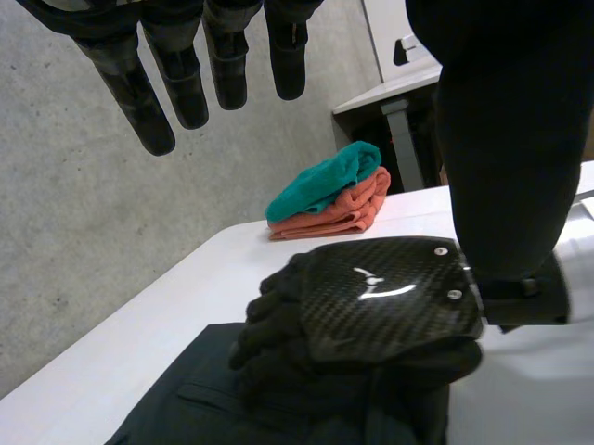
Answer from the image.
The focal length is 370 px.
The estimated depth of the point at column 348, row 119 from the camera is 189.7 cm.
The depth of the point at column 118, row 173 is 73.0 cm.
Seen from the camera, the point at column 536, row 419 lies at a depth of 24.3 cm.
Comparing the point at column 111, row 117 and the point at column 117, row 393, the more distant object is the point at column 111, row 117.
